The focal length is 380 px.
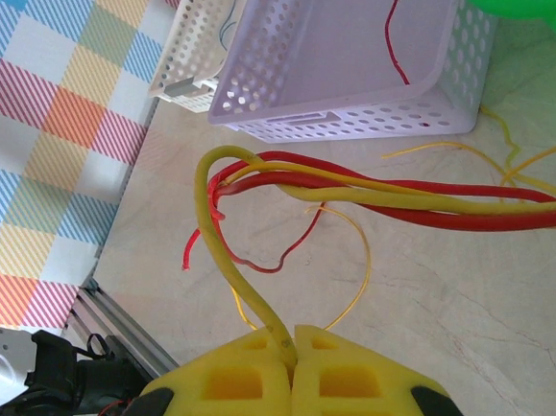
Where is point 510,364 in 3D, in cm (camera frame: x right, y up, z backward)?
(13.5, -9.1, -21.5)

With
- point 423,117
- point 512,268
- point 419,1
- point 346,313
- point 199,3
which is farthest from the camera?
point 199,3

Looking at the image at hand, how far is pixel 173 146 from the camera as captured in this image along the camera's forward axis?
641mm

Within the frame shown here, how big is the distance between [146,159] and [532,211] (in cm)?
70.5

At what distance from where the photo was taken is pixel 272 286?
1.221 ft

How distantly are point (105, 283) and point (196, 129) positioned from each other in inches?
12.59

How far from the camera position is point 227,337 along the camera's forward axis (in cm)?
39.7

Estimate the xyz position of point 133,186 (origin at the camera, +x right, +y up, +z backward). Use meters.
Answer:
(-0.270, 0.041, -0.712)

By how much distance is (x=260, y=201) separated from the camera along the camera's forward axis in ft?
1.398

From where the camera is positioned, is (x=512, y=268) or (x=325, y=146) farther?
(x=325, y=146)

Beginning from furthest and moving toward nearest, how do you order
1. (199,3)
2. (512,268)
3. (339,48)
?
(199,3) > (339,48) > (512,268)

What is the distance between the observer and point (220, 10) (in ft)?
2.044

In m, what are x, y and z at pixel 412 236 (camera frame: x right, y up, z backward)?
(0.101, -0.021, -0.282)

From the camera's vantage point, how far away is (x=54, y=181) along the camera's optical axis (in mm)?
699

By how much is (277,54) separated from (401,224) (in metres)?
0.265

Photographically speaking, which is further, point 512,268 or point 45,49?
point 45,49

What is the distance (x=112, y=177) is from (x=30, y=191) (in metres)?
0.145

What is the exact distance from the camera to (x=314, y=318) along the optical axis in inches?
12.78

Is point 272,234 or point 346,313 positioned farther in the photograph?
point 272,234

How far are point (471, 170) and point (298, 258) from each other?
0.168 meters

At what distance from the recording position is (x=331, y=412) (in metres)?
0.059

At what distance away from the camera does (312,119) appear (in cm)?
29.5

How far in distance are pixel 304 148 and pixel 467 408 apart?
267mm
